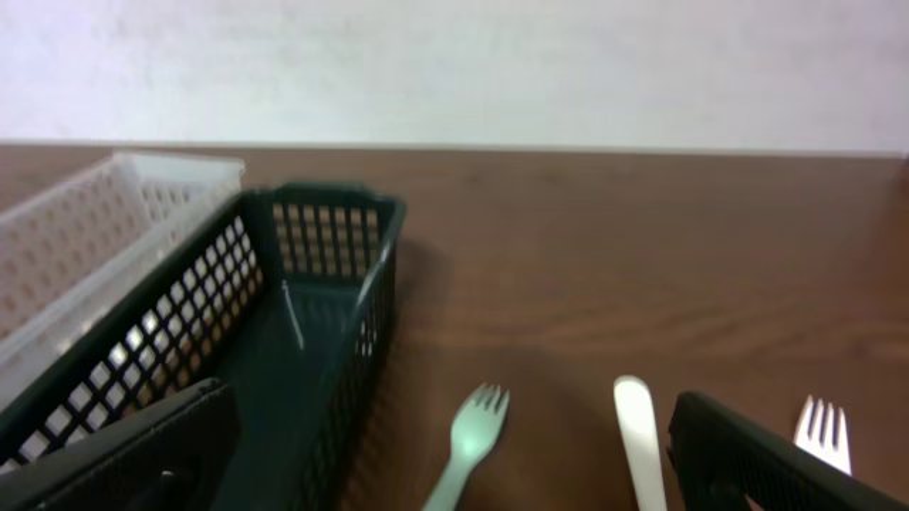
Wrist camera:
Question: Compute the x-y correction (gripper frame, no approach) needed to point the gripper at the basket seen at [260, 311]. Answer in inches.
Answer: 5.7 in left / 4.5 in down

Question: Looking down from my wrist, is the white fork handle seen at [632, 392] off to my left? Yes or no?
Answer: no

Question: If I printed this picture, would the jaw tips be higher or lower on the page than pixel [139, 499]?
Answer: higher

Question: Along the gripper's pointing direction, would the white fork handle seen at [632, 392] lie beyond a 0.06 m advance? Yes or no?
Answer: yes

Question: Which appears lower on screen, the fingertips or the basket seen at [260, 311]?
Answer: the fingertips

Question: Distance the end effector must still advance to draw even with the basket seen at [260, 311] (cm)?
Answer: 22.6 cm

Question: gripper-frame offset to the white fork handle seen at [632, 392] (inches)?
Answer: 4.5 in right / 5.0 in down / 6.1 in forward

